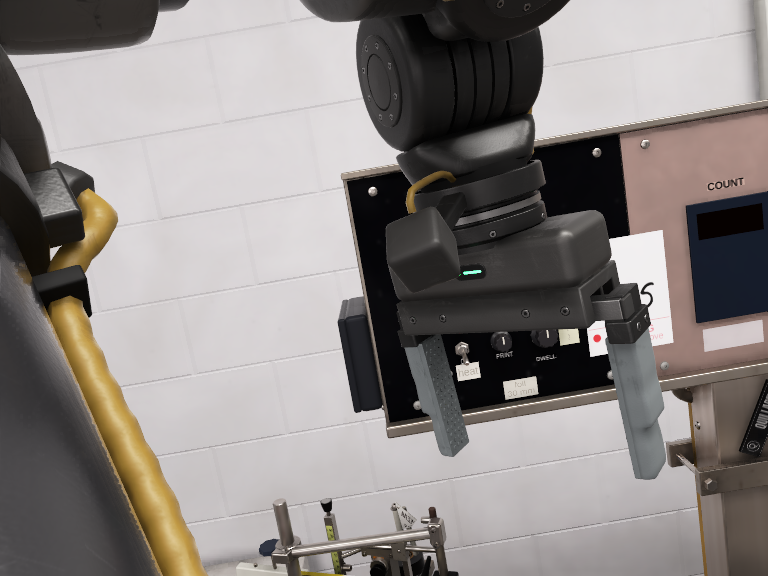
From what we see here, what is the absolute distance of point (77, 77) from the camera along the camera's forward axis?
151.3 cm

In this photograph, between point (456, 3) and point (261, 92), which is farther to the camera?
point (261, 92)

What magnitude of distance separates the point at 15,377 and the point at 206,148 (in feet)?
5.126

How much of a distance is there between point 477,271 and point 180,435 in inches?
59.58

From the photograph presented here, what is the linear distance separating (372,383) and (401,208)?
19.4 centimetres

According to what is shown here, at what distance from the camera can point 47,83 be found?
1514 mm

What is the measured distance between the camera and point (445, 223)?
0.877ft

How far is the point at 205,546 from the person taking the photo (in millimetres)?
1717

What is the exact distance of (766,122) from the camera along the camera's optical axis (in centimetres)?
66.5

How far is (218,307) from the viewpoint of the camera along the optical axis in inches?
63.44

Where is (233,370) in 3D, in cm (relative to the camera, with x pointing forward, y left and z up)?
(163.9, 38.5, -21.1)

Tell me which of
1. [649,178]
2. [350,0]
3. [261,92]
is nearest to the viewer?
[350,0]

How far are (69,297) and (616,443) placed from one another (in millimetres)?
1770

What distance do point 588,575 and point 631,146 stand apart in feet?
4.816

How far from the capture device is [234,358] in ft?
5.361

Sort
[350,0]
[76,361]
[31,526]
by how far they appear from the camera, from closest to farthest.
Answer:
[31,526]
[76,361]
[350,0]

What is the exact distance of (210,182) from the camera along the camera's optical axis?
1.560m

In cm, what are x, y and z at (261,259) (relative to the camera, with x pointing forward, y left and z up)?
(159.4, 30.5, 7.1)

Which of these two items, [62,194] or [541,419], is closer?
[62,194]

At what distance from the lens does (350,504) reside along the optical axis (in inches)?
67.19

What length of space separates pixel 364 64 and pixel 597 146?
1.366 feet

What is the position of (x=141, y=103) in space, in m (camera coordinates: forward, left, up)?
(1.526, 0.578, 0.440)

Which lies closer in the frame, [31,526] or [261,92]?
[31,526]
